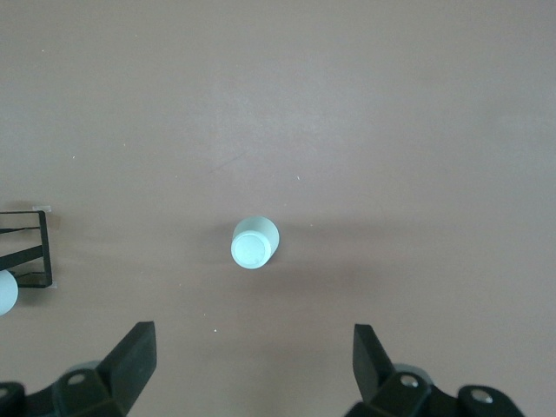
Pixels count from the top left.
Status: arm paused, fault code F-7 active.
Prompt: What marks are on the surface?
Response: Small white specks and faint smudges

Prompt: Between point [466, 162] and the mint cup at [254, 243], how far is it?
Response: Close to 359mm.

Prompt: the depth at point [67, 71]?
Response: Point [67, 71] sits about 529mm away.

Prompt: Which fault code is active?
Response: The active fault code is F-7.

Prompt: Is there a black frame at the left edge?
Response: Yes, a black frame is partly visible at the left edge.

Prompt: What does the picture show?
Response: A pale mint, cup-like object sits on a plain grey-beige surface, with a black frame and part of a pale blue rounded object at the left and two dark gripper fingers at the bottom.

